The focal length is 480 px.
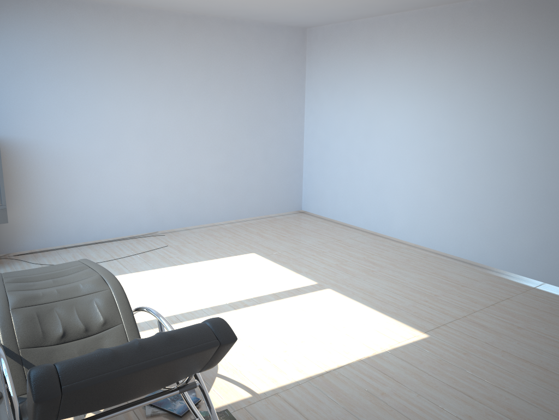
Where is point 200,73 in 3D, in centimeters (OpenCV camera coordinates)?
(-108, -188, 664)

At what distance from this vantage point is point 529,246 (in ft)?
16.7

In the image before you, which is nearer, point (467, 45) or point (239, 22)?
point (467, 45)

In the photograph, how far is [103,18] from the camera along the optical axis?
5.78m

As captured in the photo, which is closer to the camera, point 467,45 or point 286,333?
point 286,333

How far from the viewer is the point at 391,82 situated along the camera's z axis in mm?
6323

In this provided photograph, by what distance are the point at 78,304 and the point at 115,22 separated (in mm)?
4188

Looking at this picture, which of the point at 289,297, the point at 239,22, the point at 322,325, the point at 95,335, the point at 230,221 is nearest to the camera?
the point at 95,335

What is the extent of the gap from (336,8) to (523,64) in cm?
225

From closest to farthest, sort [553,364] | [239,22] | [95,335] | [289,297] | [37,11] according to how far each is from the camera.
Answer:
[95,335]
[553,364]
[289,297]
[37,11]
[239,22]

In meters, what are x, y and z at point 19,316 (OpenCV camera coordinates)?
(-1.44, 0.59, 2.67)

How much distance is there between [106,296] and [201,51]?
4513 mm

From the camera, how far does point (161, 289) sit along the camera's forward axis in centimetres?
478

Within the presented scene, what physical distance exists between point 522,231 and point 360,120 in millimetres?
2693

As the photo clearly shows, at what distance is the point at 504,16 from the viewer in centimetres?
503

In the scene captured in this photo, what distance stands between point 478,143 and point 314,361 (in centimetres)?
332

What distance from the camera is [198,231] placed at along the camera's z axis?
6915mm

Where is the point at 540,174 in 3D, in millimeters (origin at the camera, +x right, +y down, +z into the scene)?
(2653, -358, 4917)

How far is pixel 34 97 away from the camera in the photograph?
18.1 ft

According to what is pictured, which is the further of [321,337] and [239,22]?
[239,22]

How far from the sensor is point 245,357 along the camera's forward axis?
3528 mm

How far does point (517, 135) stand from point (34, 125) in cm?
533

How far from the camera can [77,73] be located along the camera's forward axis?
18.8 feet
